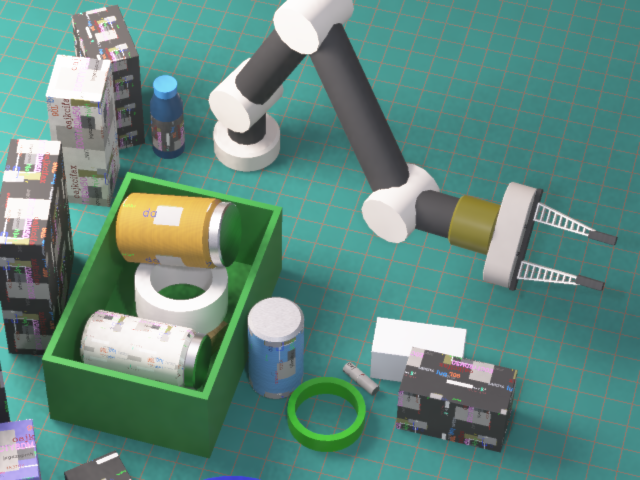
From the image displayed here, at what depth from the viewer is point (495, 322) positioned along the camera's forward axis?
264.5 centimetres

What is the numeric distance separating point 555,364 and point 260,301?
0.380m

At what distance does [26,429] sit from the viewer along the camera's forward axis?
7.801 ft

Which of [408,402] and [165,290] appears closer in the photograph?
[408,402]

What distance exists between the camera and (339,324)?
2639 mm

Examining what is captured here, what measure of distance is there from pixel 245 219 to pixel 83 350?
27.0 cm

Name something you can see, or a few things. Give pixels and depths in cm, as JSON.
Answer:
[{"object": "battery", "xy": [361, 378], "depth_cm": 257.1}, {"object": "can", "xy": [275, 347], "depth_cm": 248.1}]

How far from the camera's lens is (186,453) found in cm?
251.4

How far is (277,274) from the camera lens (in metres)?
2.673

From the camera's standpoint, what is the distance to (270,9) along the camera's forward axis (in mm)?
2991

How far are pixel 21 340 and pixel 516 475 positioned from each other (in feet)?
2.028

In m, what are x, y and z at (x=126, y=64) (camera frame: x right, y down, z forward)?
(-0.246, -0.223, 2.701)

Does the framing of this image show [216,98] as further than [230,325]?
Yes

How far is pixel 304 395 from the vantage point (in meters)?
2.556

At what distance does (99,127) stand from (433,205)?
0.432 meters

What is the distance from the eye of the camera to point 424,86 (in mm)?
2901

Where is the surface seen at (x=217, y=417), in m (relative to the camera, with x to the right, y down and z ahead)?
(-0.120, 0.209, 2.499)
